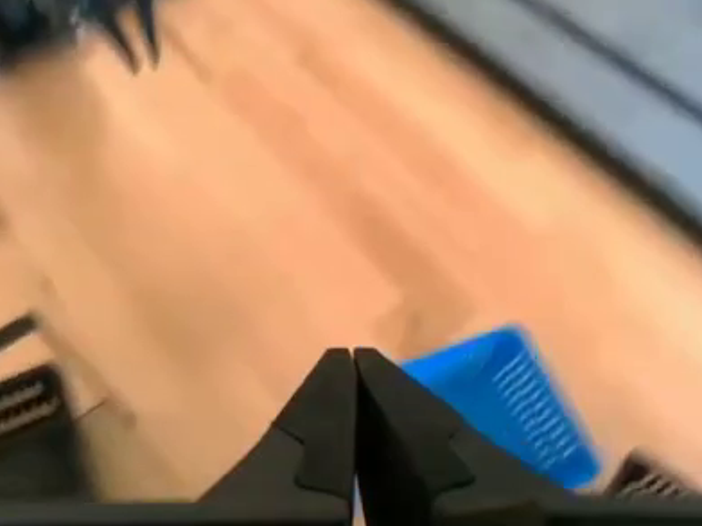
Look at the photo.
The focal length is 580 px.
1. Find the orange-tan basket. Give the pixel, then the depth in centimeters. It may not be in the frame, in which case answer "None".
None
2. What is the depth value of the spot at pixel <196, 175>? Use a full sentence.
The camera depth at the spot at pixel <196, 175> is 55.1 cm.
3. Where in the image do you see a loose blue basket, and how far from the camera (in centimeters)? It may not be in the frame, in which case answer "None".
<503, 404>, 44.9 cm
